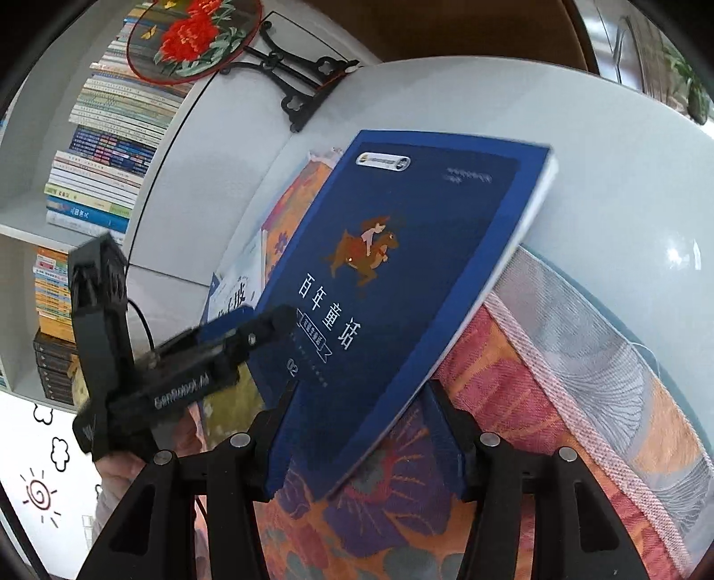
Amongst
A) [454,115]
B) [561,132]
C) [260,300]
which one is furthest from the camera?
[260,300]

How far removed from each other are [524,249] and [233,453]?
0.452 ft

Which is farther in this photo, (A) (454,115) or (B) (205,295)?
(B) (205,295)

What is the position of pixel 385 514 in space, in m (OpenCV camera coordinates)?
(0.013, 0.106, 0.119)

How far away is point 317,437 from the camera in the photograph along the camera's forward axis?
153 mm

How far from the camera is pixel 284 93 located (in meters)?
0.299

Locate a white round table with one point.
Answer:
(602,147)

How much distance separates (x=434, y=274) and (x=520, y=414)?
2.83 inches

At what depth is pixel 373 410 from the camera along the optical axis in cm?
13.0

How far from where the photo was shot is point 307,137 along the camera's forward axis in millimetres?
312

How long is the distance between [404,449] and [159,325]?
21.03 inches

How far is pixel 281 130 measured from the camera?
1.122 ft

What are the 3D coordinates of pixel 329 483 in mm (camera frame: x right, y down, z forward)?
(-19, 102, 144)

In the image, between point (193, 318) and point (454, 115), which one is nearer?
point (454, 115)

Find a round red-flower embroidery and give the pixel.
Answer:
(192, 35)

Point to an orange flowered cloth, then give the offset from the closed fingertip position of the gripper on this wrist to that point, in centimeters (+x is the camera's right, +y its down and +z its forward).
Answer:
(512, 383), offset (5.9, -1.0, -3.4)

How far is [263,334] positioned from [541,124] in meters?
0.212

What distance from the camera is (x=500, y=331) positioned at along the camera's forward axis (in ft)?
0.342

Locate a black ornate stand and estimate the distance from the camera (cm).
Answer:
[299,84], 28.9 cm

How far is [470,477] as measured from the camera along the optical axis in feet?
0.214

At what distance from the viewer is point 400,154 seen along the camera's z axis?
0.154 meters
